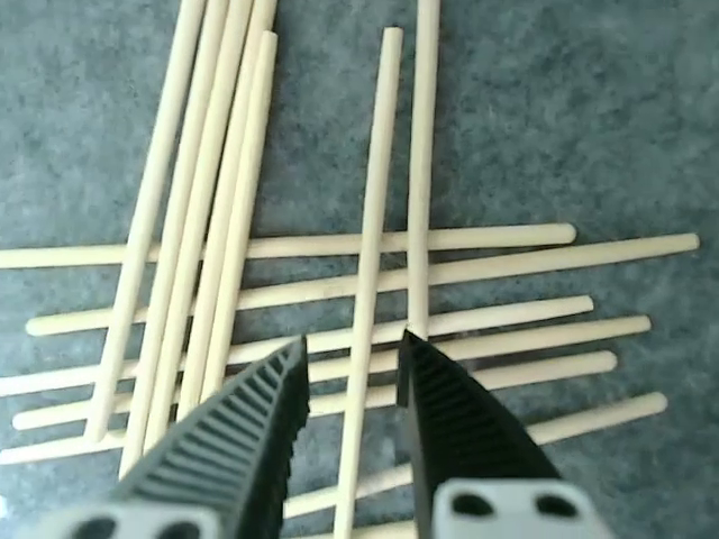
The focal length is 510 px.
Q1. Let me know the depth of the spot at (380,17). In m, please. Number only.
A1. 0.13

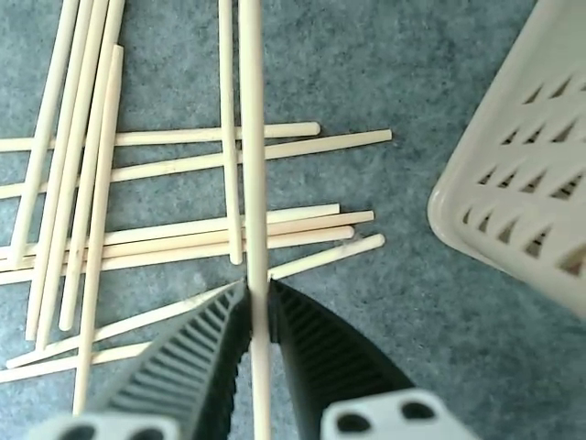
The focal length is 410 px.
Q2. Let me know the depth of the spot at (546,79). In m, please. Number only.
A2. 0.14

